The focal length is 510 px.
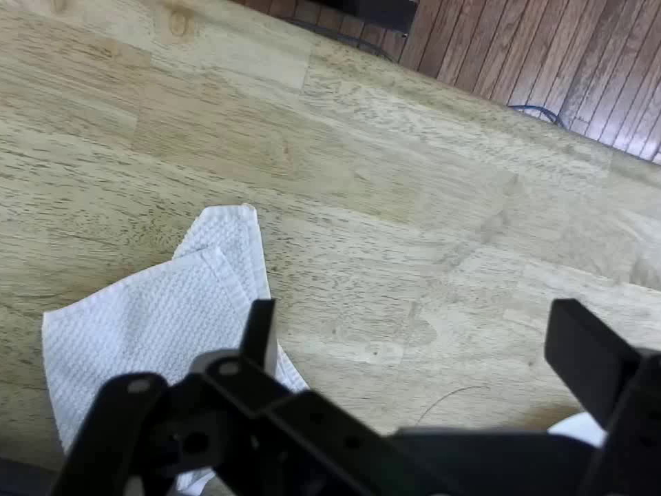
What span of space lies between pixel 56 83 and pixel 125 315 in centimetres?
15.8

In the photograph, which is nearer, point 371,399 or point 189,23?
point 189,23

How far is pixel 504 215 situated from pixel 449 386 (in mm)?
167

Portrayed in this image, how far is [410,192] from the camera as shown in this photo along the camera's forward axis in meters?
0.399

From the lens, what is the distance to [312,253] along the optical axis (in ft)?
1.290

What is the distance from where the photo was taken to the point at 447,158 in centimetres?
39.8

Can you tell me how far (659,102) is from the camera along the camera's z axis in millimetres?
1578

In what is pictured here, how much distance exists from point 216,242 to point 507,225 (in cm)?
24.3

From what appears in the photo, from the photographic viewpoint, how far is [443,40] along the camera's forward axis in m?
1.349

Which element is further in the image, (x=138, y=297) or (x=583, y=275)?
(x=583, y=275)

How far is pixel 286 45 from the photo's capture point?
33.9 centimetres

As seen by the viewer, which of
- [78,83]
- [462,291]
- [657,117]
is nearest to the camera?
[78,83]

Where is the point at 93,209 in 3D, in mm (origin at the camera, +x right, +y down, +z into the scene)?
(-161, -26, 340)

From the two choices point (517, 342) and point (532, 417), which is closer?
point (517, 342)

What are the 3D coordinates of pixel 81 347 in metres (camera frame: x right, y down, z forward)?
(-0.169, 0.068, 0.339)

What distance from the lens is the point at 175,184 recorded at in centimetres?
34.9

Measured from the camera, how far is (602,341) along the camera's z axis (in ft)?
0.438

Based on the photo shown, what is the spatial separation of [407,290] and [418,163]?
107 mm

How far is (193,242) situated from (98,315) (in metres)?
0.082

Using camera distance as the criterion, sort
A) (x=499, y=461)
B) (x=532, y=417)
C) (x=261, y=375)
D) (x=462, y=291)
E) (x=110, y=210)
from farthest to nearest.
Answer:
(x=532, y=417), (x=462, y=291), (x=110, y=210), (x=261, y=375), (x=499, y=461)

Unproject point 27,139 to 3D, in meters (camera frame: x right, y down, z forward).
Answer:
(-0.191, -0.069, 0.316)

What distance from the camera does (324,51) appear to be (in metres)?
0.347

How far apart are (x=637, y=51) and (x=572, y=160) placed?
137.3 centimetres
